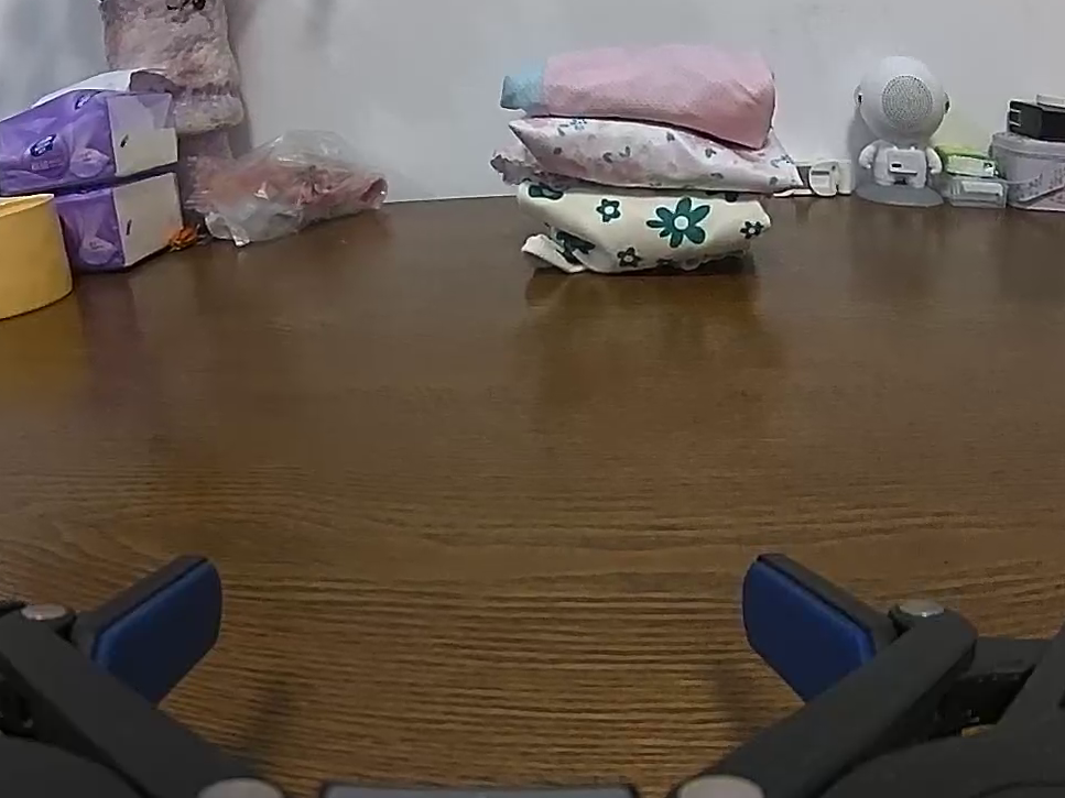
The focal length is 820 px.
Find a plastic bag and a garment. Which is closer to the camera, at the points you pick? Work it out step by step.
Plastic bag: pixel (305, 176), depth: about 68.1 cm
Garment: pixel (605, 231), depth: about 47.4 cm
Comparison: 47.4 < 68.1
Answer: garment
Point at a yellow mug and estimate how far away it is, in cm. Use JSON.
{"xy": [4, 251], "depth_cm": 52.0}
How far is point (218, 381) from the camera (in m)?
0.385
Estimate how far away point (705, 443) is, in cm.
29.3
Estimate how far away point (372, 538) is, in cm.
25.2
